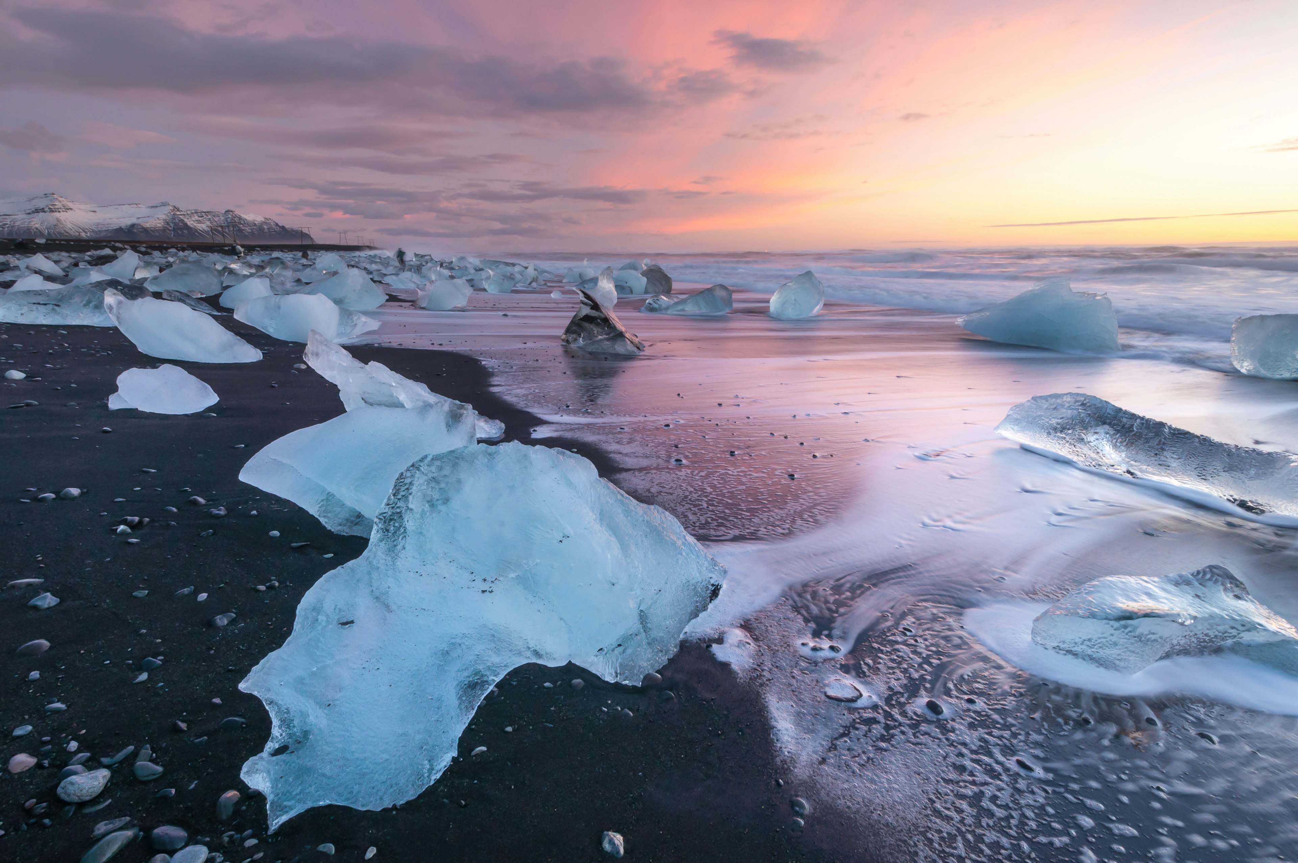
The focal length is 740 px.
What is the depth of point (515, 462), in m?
1.440
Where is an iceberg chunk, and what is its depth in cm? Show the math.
Pixel: (465, 619)
Opposite edges: (243, 767), (648, 506)
Size in the image = √((648 − 243)² + (767 − 506)²) = 482 px
Physical size ≈ 90.0 cm
Depth = focal length × physical size / size in the image = 740 × 90.0 / 482 = 138.2 cm
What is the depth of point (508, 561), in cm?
138.8
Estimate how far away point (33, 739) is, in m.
1.181
